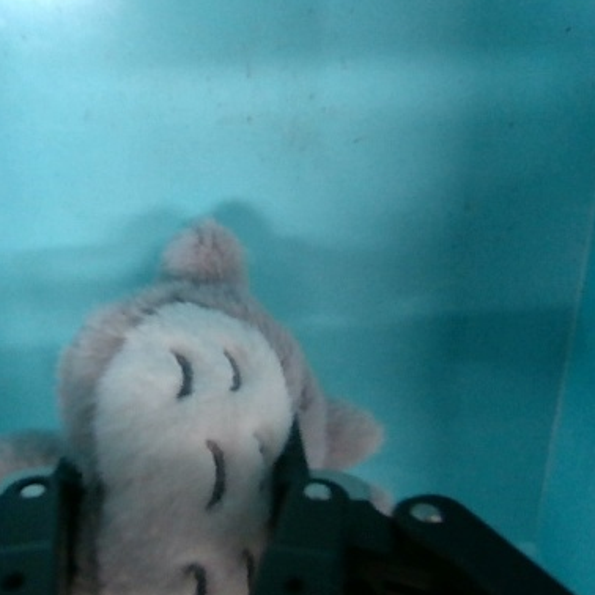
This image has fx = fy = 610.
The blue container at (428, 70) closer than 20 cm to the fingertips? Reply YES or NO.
YES
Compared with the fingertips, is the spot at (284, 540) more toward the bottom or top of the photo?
Bottom.
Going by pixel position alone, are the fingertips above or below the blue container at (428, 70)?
Below.
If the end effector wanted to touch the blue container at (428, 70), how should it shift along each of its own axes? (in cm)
6.6 cm right, 10.7 cm up, 1.4 cm forward.
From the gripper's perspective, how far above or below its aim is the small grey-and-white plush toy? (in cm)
3.4 cm up.
